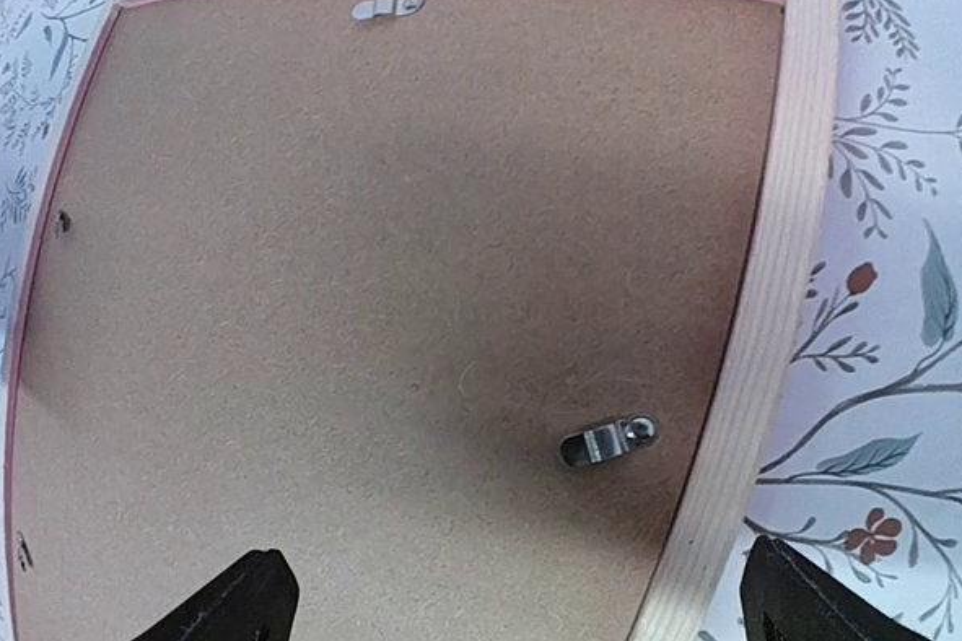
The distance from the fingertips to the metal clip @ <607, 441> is 4 centimeters.
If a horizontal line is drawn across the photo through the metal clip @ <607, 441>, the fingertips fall below it.
